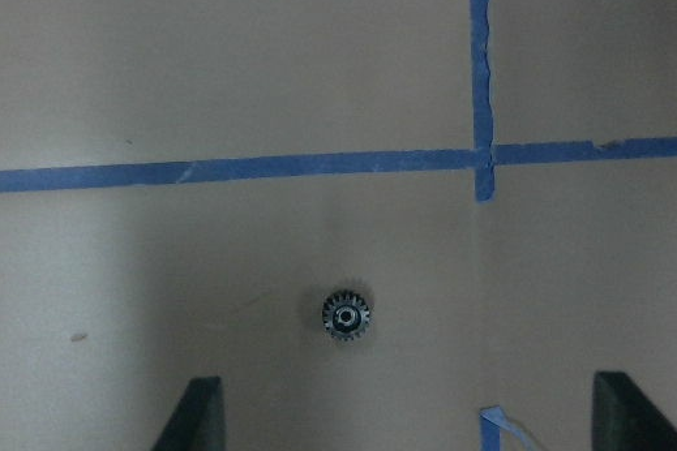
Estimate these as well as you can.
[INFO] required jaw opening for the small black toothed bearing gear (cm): 2.2
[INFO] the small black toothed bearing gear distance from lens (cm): 28.3
